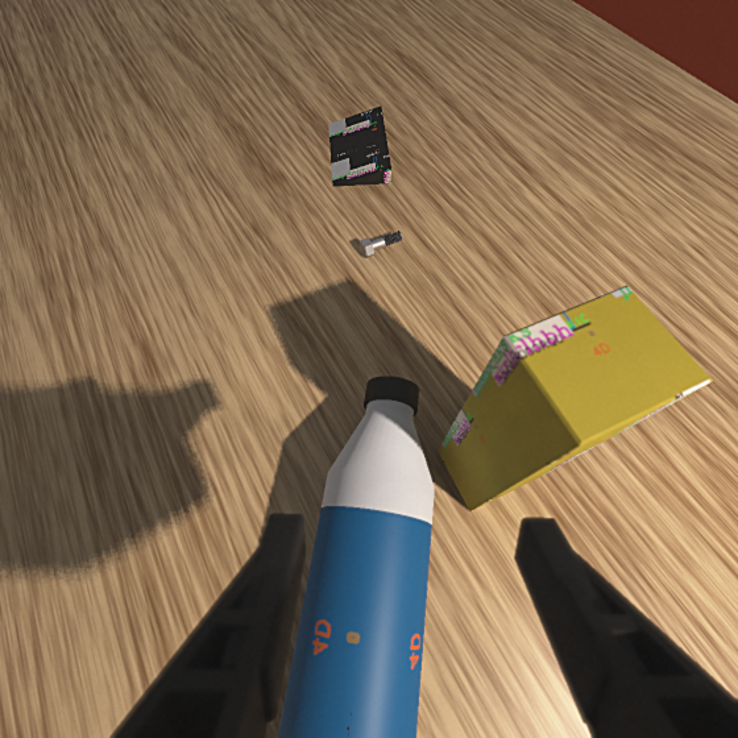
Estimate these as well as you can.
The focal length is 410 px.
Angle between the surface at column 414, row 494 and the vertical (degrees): 54°
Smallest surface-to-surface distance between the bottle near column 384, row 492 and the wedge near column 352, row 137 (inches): 8 inches
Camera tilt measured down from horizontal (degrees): 64°
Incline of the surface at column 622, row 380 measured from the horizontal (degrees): 0°
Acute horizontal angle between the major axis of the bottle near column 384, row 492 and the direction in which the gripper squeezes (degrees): 82°
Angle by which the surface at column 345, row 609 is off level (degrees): 15°
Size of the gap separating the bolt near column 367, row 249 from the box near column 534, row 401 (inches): 6 inches
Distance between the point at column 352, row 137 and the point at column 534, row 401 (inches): 13 inches
